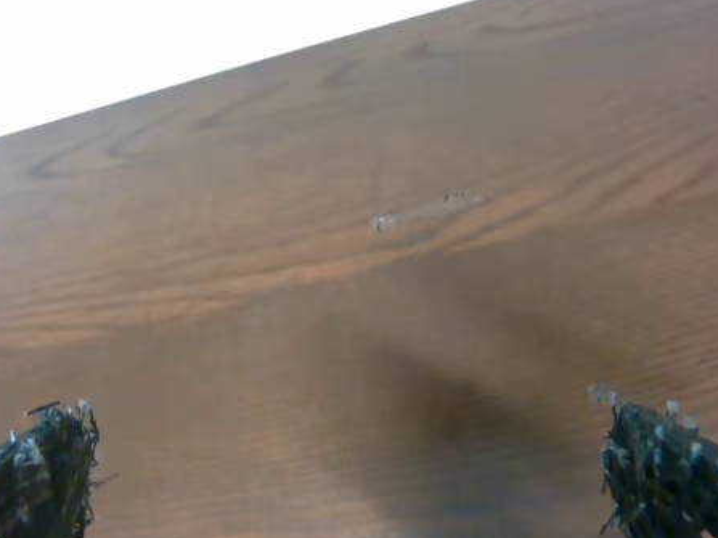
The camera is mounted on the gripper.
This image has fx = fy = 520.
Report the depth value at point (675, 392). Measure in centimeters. That's 26.9 cm.
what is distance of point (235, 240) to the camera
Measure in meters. Close to 0.406 m.
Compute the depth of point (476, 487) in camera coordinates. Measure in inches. 10.2 in, roughly.
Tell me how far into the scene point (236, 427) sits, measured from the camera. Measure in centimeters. It's 30.3 cm away.
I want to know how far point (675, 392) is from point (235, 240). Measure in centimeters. Around 30.3 cm, point to point.
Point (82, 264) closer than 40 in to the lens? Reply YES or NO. YES
